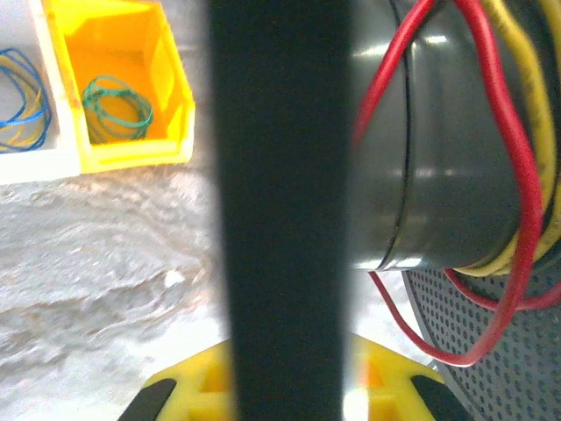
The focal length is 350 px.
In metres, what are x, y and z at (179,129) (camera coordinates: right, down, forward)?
(-0.125, -0.096, 0.406)

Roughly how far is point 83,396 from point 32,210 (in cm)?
19.2

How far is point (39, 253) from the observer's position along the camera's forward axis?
13.45 inches

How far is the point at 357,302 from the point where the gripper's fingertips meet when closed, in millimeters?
453

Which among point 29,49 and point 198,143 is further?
point 198,143

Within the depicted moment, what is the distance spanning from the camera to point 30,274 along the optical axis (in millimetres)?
333

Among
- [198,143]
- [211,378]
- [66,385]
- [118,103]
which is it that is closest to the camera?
[211,378]

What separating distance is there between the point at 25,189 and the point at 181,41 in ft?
0.96

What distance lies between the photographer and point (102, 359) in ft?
1.12

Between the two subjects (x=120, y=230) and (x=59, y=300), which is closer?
(x=59, y=300)

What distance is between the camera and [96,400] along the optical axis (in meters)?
0.33

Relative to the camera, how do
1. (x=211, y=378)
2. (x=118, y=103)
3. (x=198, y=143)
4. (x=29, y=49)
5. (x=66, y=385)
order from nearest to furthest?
(x=211, y=378)
(x=66, y=385)
(x=29, y=49)
(x=118, y=103)
(x=198, y=143)

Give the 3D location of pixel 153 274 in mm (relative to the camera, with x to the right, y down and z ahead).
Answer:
(-149, 73, 390)

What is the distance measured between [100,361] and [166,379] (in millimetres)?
343

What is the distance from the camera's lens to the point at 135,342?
361 millimetres

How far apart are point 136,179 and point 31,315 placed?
0.17m

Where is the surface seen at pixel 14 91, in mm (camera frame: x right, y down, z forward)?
(-287, -127, 361)

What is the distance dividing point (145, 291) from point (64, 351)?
3.58 inches

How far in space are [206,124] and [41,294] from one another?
27.9cm

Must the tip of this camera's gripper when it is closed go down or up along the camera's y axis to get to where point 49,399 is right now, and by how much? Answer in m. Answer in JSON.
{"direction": "down", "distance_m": 0.139}

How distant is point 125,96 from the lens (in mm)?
405

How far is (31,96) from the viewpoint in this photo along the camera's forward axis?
14.27 inches

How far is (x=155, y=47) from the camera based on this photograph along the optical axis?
41.7 cm

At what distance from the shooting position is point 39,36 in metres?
0.33

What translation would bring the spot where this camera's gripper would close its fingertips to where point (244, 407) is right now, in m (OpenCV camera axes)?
(-0.008, -0.001, -0.034)

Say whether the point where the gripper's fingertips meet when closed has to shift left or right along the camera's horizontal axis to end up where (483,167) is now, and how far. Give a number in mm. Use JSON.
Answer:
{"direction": "right", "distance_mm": 40}

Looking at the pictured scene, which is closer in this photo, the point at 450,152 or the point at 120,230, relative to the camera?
the point at 450,152
